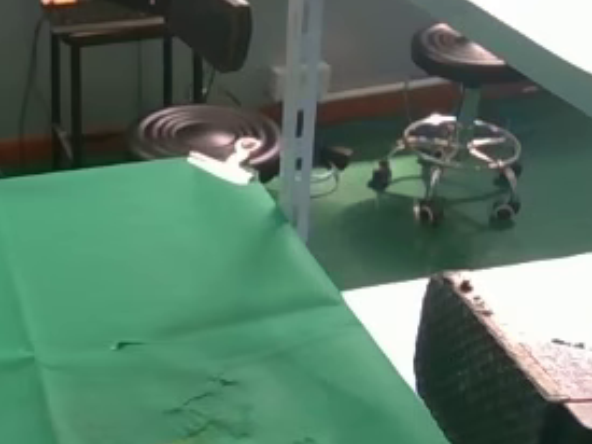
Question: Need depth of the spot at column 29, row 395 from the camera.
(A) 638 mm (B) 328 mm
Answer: (A)

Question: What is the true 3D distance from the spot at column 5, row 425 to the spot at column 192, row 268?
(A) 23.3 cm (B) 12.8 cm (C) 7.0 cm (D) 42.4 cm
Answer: (A)

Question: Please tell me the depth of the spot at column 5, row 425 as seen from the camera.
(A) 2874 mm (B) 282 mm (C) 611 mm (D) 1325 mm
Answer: (C)

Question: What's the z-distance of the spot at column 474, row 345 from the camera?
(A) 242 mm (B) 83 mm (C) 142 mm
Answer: (C)

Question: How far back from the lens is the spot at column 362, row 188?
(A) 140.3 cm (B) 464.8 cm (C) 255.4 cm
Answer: (C)

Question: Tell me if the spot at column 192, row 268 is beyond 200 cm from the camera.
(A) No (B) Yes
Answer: (A)

